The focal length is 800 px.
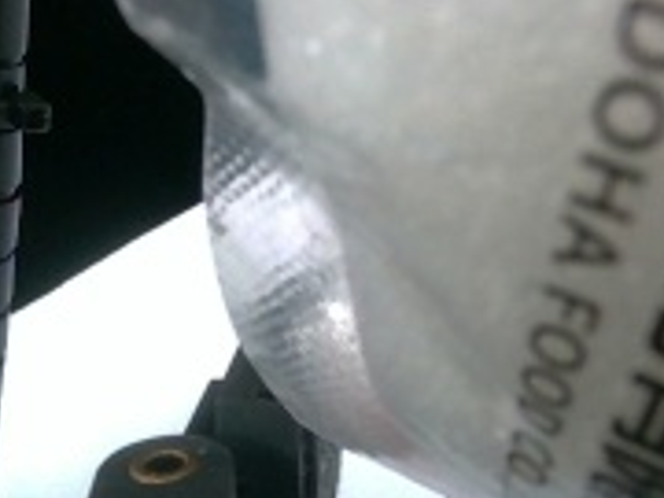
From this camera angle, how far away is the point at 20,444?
30.1 centimetres

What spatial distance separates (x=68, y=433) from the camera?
29.8cm

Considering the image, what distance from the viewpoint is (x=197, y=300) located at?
1.073 feet

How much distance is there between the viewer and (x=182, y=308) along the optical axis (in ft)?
1.075

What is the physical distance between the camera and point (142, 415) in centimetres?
29.2

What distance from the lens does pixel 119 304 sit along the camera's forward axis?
1.116 feet

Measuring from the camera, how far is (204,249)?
1.146 ft

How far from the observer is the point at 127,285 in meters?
0.347

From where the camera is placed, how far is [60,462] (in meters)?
0.288
